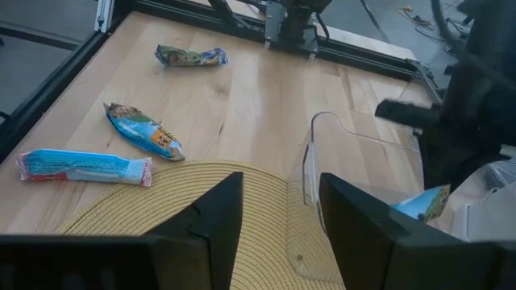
Question: Left of the end effector or right of it, where's the snack wrapper at pixel (142,131)?
A. left
B. right
Answer: A

Question: Given the gripper's current pointing direction, how far ahead of the fingertips is the snack wrapper at pixel (142,131)?
A. 0.221 m
B. 0.153 m
C. 0.106 m
Answer: A

